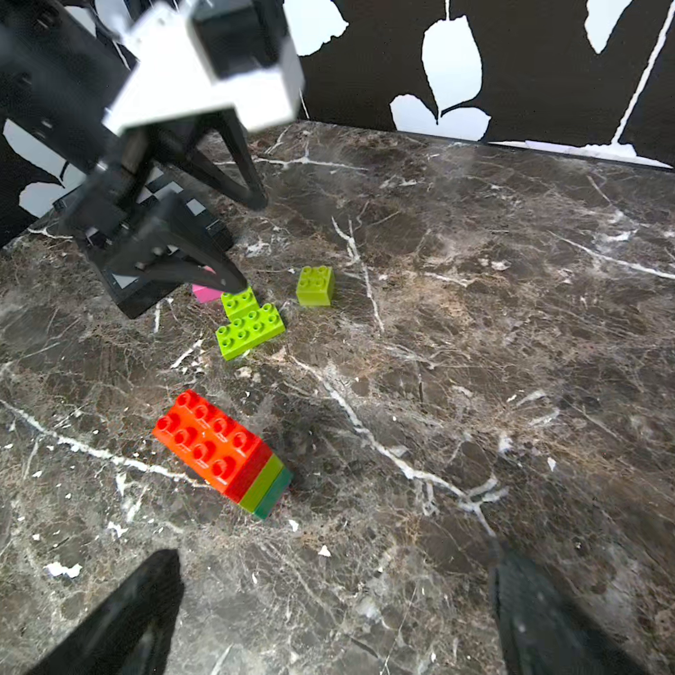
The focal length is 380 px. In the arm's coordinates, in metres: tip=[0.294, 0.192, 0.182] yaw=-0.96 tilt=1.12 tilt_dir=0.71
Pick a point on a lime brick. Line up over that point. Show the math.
Lime brick: pixel (271, 469)
Spot straight below the gripper: (387, 616)
Error right in the picture: about -0.059 m
Error up in the picture: about 0.064 m
Picture right, in the arm's axes = (cos(yaw), sin(yaw)) = (cos(-0.96), sin(-0.96)) = (0.574, -0.819)
Picture up, in the arm's axes = (-sin(yaw), cos(yaw)) = (0.819, 0.574)
Move = error right * picture right + error up * picture up = -0.059 * (0.574, -0.819) + 0.064 * (0.819, 0.574) = (0.019, 0.085) m
New position = tip + move = (0.294, 0.192) + (0.019, 0.085) = (0.313, 0.277) m
Distance to move = sqrt(0.019^2 + 0.085^2) = 0.087 m
Already lined up (within 0.02 m)? 0.087 >= 0.02, so no
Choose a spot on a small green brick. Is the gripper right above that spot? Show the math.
Small green brick: pixel (249, 331)
Spot straight below the gripper: (387, 616)
Error right in the picture: about -0.115 m
Error up in the picture: about 0.212 m
Picture right, in the arm's axes = (cos(yaw), sin(yaw)) = (cos(-0.96), sin(-0.96)) = (0.574, -0.819)
Picture up, in the arm's axes = (-sin(yaw), cos(yaw)) = (0.819, 0.574)
Move = error right * picture right + error up * picture up = -0.115 * (0.574, -0.819) + 0.212 * (0.819, 0.574) = (0.108, 0.216) m
New position = tip + move = (0.294, 0.192) + (0.108, 0.216) = (0.402, 0.408) m
Distance to move = sqrt(0.108^2 + 0.216^2) = 0.241 m
Lined up (within 0.02 m)? 0.241 >= 0.02, so no
